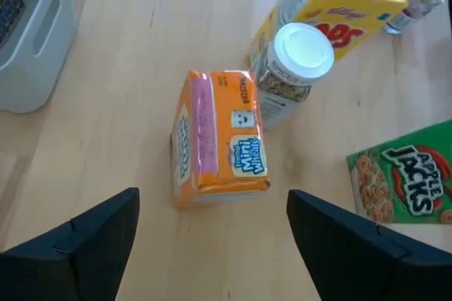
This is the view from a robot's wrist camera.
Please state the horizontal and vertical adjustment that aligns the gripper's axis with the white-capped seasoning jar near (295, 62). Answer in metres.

right by 0.062 and up by 0.051

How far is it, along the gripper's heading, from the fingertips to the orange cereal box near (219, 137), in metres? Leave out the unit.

0.040

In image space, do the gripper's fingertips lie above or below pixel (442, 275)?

Above.

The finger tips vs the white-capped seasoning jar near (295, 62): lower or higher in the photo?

Lower.

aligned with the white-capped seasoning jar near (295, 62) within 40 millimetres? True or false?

False.

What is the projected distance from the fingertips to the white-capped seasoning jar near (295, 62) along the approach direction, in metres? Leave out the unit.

0.096

